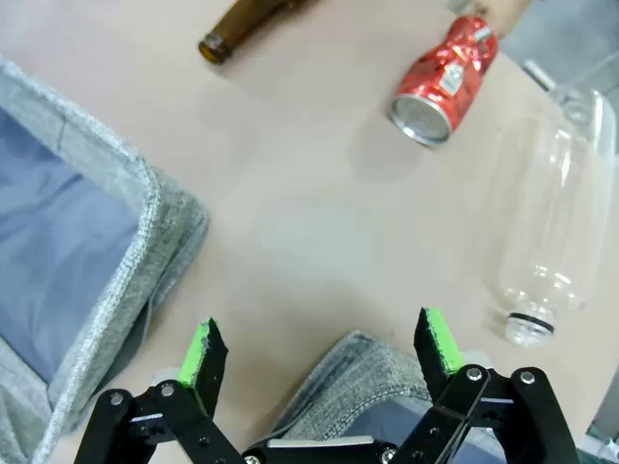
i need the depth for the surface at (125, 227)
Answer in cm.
22.9 centimetres.

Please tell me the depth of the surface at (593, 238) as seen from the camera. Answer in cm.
29.6 centimetres.

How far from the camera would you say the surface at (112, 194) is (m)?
0.229 metres.

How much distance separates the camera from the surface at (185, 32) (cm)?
25.9 centimetres.

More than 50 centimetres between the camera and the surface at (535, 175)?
Nope.

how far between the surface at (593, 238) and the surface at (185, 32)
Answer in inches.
17.6 inches.

